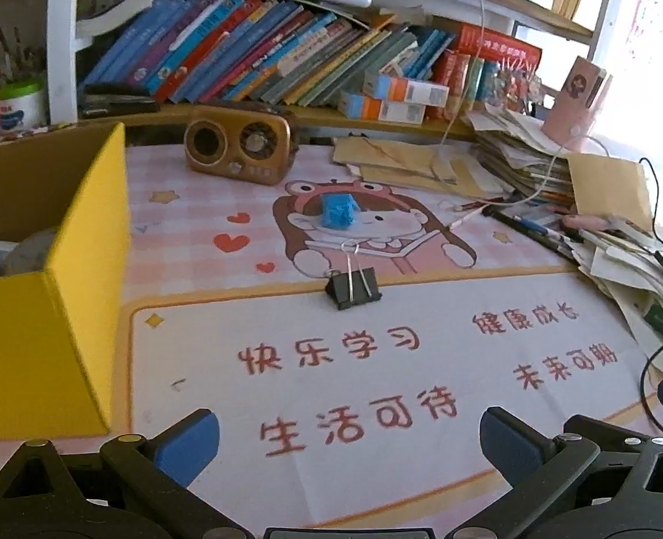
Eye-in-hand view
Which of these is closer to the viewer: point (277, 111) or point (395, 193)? point (277, 111)
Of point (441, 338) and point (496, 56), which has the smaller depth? point (441, 338)
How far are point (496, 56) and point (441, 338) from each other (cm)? roughly 68.6 cm
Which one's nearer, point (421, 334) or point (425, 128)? point (421, 334)
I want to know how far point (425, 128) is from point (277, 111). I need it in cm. roughly 34.3 cm
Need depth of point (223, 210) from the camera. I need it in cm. roughly 44.6 cm
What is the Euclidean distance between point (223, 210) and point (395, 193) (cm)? roughly 22.7 cm
